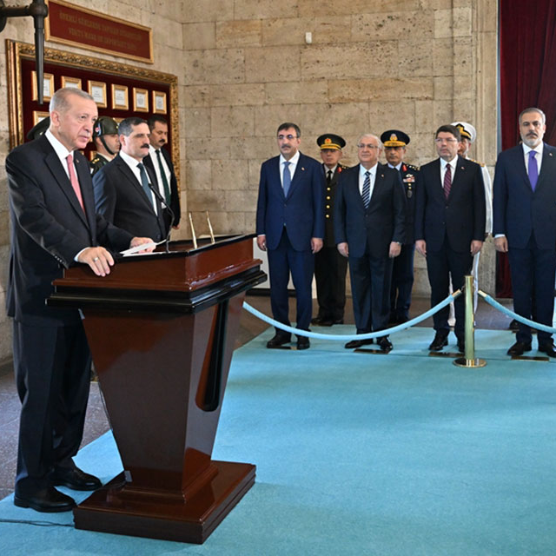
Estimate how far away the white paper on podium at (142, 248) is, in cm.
300.6
